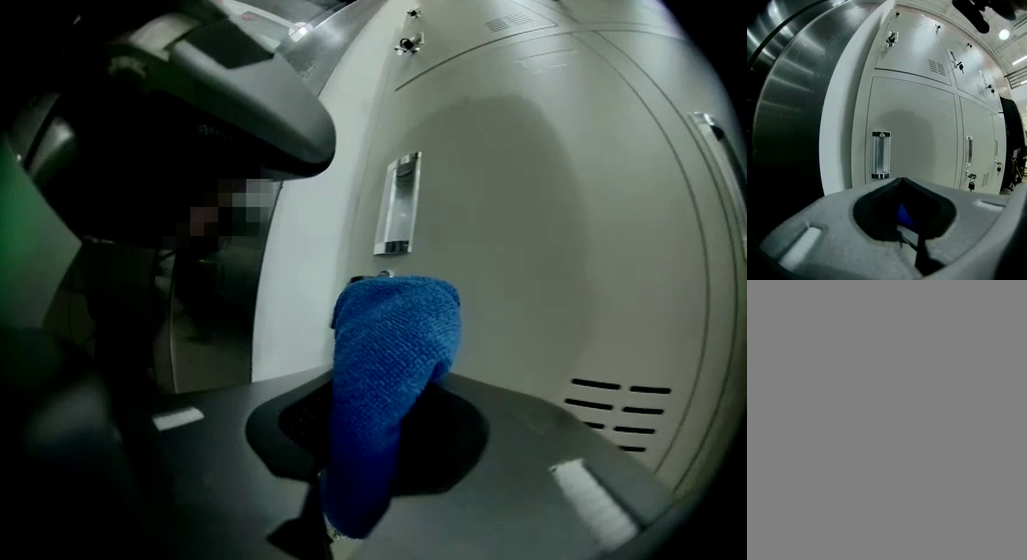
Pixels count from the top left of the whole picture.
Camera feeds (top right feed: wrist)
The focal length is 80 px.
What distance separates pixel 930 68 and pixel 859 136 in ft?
1.03

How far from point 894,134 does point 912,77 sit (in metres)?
0.18

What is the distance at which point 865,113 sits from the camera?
7.60 inches

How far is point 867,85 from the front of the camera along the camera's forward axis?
0.20m

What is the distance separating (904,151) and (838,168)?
161mm

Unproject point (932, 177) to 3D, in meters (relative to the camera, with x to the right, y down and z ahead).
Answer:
(0.121, 0.104, 0.194)

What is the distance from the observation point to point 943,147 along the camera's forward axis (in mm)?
198

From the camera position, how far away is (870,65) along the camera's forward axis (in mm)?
198

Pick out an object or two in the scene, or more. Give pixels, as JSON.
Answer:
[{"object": "dark steel panel", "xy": [784, 108]}]

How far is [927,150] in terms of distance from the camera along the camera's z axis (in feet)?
0.64

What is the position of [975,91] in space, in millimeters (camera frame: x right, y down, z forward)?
(385, -223, 218)

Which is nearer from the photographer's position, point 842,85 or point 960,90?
point 842,85

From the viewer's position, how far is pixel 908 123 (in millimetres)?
196

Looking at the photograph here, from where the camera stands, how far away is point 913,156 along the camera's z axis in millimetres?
194

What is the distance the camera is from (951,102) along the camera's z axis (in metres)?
0.20

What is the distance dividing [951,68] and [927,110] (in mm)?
261

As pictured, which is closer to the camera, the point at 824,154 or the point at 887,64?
the point at 824,154
